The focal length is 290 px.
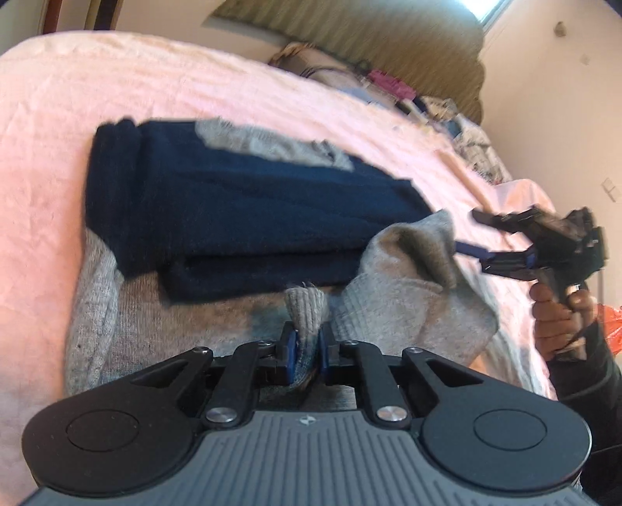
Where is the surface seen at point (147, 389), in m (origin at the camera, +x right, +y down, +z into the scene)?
(-0.043, 0.034, 0.064)

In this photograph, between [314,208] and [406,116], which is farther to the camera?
[406,116]

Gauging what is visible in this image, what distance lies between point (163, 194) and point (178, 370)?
0.428 feet

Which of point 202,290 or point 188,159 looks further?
point 188,159

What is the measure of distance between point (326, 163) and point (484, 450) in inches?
13.13

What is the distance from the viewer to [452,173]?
0.645 metres

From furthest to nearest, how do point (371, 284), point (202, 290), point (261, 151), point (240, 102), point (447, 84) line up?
point (447, 84) → point (240, 102) → point (261, 151) → point (371, 284) → point (202, 290)

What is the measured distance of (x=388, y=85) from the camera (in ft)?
4.073

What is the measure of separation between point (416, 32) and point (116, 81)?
157.8 cm

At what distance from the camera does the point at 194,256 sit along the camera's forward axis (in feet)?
0.533

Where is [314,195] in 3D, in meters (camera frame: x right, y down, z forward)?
(0.007, -0.060, 0.263)

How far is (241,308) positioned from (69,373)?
10.9 cm

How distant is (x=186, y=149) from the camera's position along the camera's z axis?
23.0 centimetres

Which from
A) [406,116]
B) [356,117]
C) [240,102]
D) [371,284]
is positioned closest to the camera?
[371,284]

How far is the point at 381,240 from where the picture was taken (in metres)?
0.233

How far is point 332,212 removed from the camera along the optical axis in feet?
0.854

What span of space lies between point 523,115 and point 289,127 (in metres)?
2.304

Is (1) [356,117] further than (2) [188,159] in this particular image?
Yes

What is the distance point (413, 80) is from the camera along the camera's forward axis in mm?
1406

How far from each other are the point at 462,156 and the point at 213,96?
1.234 m

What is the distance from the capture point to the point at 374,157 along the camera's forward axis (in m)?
0.441

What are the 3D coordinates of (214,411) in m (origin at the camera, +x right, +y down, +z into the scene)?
(-0.022, 0.036, 0.060)

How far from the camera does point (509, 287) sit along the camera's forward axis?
1.385 feet
